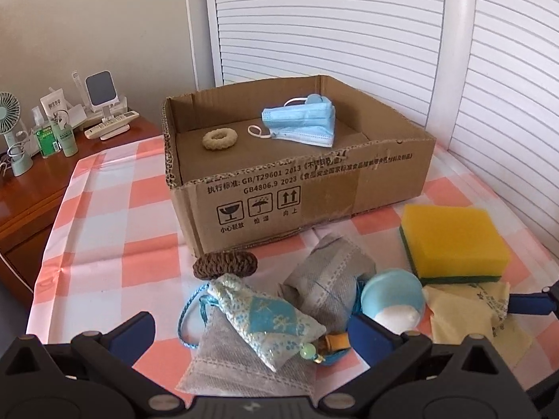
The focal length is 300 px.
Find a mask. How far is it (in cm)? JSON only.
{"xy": [301, 124], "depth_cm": 32.9}
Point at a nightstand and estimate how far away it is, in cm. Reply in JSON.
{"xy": [35, 200], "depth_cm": 45.2}
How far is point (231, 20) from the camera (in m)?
0.705
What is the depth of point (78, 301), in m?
0.229
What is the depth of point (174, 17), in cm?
72.1
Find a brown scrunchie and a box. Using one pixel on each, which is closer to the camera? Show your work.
Brown scrunchie: at (225, 265), depth ≈ 21.0 cm
Box: at (295, 192), depth ≈ 23.4 cm
Depths: 21.0 < 23.4
Answer: brown scrunchie
